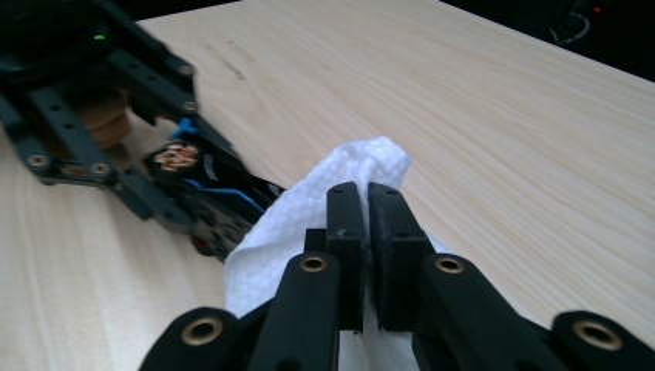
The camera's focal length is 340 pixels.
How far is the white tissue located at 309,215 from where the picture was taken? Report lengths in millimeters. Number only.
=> 97
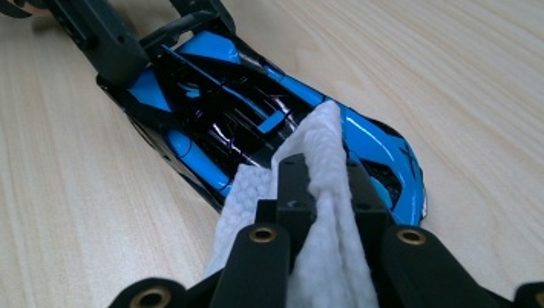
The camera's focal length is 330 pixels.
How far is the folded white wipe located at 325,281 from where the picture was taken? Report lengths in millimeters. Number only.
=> 64
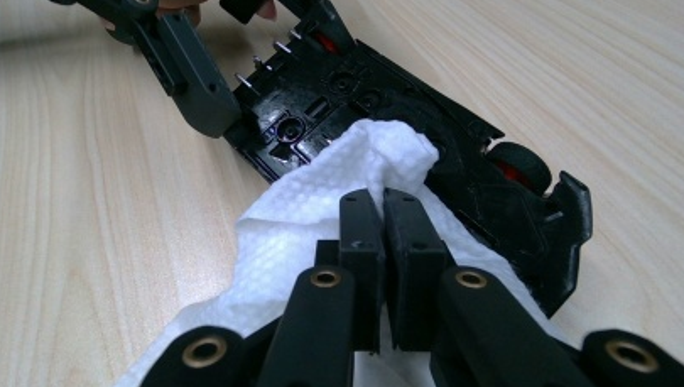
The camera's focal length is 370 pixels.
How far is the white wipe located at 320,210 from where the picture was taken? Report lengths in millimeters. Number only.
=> 93
